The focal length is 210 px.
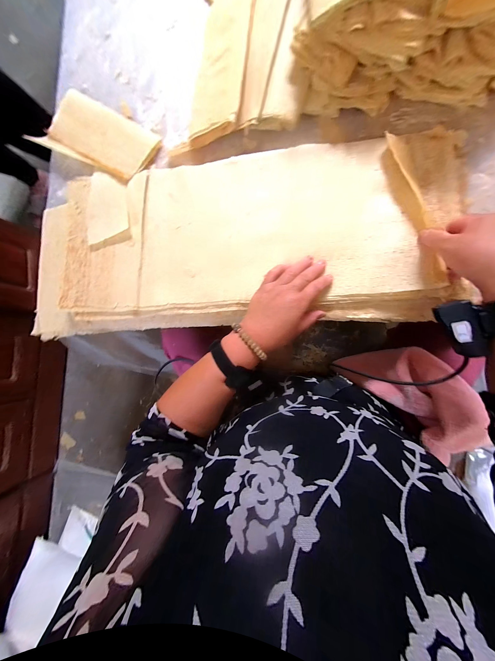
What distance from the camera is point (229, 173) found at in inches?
14.90

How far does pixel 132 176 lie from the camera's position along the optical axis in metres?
0.410

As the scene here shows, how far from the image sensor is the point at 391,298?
1.115 feet

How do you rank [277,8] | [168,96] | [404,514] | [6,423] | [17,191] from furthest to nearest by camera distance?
1. [17,191]
2. [6,423]
3. [168,96]
4. [277,8]
5. [404,514]

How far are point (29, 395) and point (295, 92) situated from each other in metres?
1.224

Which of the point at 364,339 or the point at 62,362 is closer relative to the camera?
the point at 364,339

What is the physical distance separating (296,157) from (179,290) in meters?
0.300

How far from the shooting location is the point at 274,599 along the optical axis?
139 mm

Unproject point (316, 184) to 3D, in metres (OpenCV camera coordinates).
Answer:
(0.116, -0.244, 0.358)

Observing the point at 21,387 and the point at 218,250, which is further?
the point at 21,387

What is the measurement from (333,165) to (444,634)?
1.670 feet

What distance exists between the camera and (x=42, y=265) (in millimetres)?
443

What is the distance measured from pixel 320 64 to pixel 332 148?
0.380 ft

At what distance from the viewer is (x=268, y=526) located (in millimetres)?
173

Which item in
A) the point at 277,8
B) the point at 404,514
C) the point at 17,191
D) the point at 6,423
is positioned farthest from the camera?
the point at 17,191

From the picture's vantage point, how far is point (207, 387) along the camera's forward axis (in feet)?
1.010

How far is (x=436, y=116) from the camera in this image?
36.2 cm

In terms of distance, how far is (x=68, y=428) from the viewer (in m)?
0.916

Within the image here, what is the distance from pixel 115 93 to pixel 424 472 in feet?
2.631

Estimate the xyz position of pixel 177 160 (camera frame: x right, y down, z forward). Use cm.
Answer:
(-13.5, -32.8, 41.4)

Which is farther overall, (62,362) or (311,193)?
(62,362)

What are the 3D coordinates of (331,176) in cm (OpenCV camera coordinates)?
(14.0, -25.7, 35.7)

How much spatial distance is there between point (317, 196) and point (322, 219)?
41 millimetres
